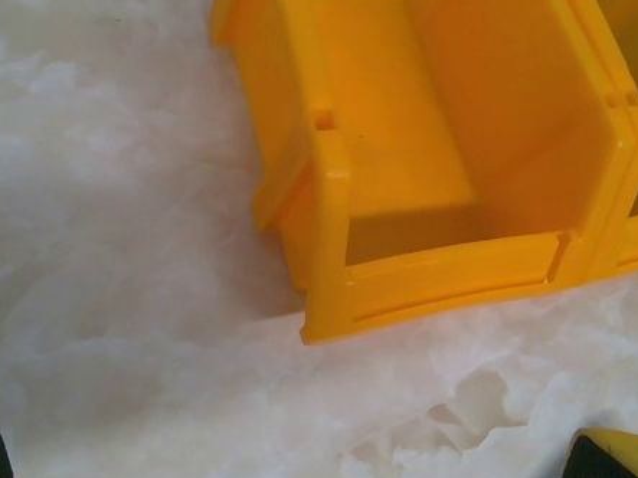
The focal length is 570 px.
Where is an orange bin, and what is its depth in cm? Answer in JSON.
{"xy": [455, 130], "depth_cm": 27.3}
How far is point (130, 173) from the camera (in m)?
0.225
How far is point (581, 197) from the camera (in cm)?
21.3
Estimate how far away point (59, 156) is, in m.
0.219
